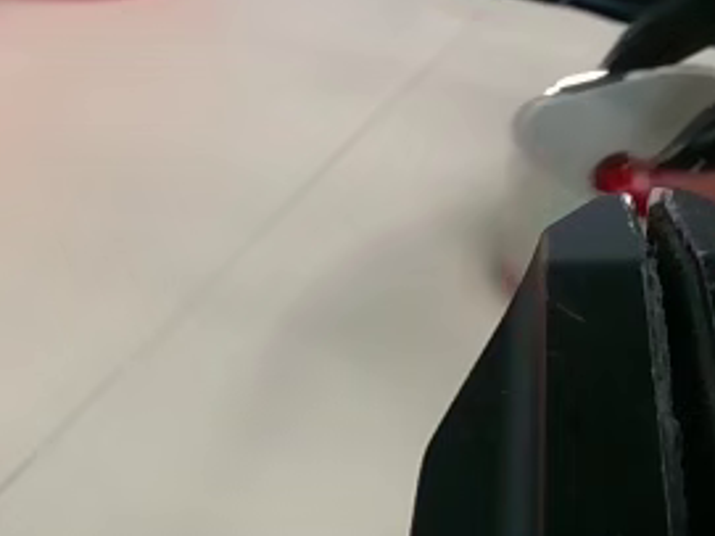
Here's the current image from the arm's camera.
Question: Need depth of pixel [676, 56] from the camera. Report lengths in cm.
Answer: 38.9 centimeters

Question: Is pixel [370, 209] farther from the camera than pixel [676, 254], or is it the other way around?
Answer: pixel [370, 209]

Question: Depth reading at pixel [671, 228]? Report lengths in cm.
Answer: 8.0 centimeters

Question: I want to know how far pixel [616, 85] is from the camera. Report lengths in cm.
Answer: 41.9 centimeters

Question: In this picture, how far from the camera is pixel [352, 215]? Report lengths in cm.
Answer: 46.9 centimeters

